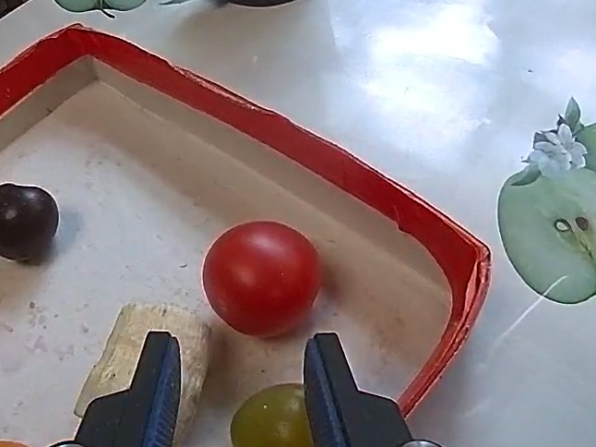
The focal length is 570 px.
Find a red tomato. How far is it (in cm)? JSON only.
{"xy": [262, 279], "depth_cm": 14.8}
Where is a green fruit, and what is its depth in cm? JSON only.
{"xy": [276, 431], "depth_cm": 12.9}
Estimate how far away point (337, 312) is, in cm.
16.5
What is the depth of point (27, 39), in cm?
27.5
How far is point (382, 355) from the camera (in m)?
0.15
